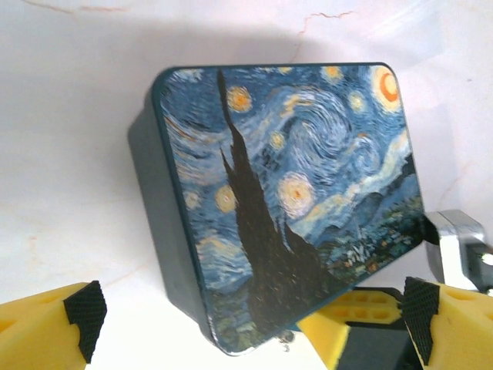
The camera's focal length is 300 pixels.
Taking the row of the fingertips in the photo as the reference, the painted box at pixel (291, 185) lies above it.
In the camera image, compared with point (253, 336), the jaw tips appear higher.
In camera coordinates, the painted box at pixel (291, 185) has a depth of 16 cm.
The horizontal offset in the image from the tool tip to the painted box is 2 cm right.
